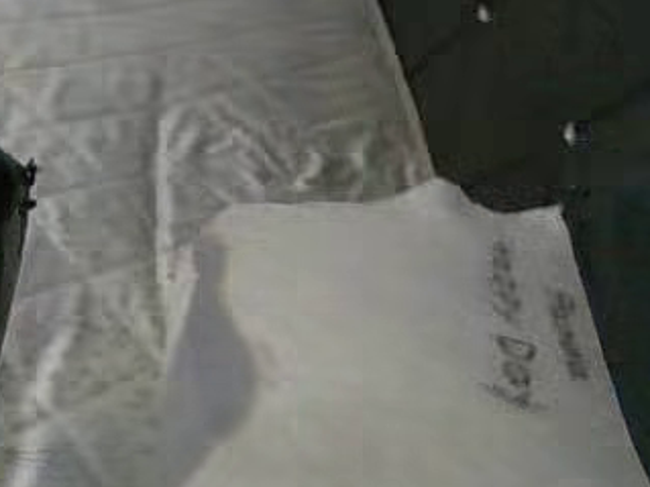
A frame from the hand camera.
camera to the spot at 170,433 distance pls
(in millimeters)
496
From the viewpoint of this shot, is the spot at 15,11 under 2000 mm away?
yes
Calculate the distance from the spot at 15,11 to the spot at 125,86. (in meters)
0.172
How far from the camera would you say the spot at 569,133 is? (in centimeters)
71.2
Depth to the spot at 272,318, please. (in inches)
19.8
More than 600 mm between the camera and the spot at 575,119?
yes
